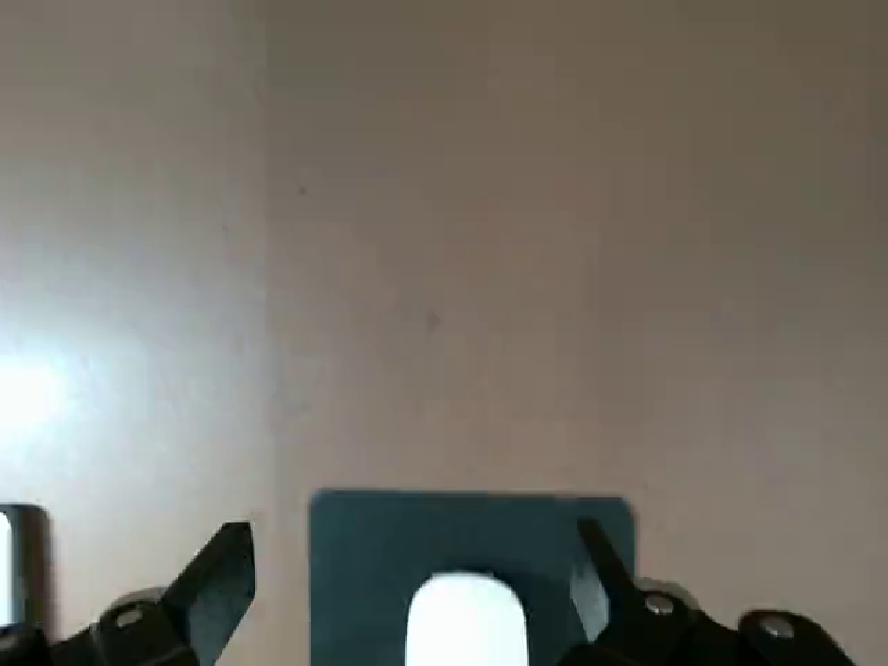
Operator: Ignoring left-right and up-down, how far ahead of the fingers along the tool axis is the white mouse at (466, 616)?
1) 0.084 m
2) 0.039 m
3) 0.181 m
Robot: 1
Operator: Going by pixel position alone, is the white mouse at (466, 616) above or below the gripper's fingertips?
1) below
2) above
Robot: 1
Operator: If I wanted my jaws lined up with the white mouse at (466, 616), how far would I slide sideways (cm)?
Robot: Right 1.8 cm
